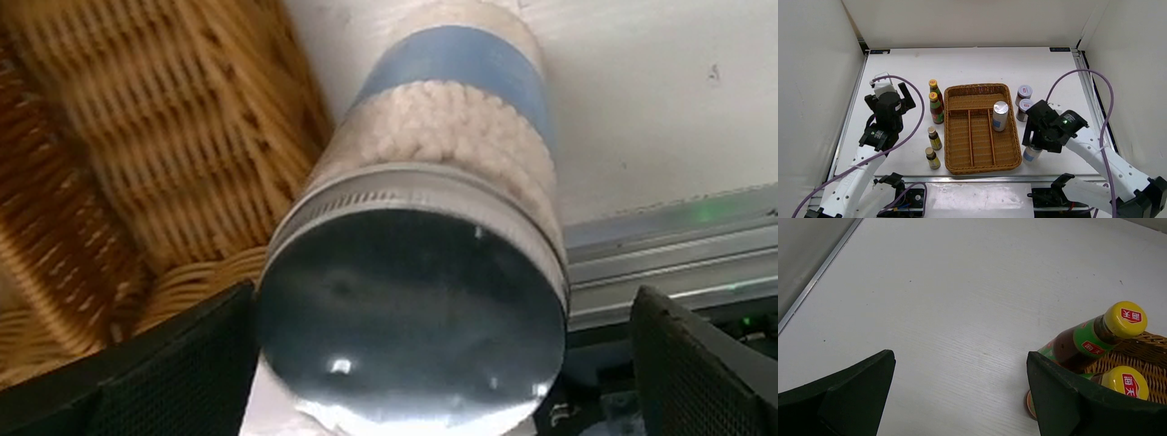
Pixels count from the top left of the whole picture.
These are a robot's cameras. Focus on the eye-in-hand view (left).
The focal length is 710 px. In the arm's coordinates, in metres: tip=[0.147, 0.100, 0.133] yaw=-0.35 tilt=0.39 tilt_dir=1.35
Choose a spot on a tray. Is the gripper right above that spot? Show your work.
Tray: at (60, 52)
Where the gripper would land: (444, 301)
Offset right in the picture ~ -0.148 m
Offset up in the picture ~ 0.020 m
Picture right, in the arm's axes = (cos(yaw), sin(yaw)) = (cos(-0.35), sin(-0.35)) = (0.939, -0.343)
Picture up, in the arm's axes = (-sin(yaw), cos(yaw)) = (0.343, 0.939)
Move = offset right * picture right + offset up * picture up = -0.148 * (0.939, -0.343) + 0.020 * (0.343, 0.939) = (-0.132, 0.070) m
Goal = tip + move = (0.147, 0.100) + (-0.132, 0.070) = (0.015, 0.170) m
Distance to move = sqrt((-0.132)**2 + 0.070**2) = 0.149 m
Lined up (within 0.02 m)? 0.149 >= 0.02, so no
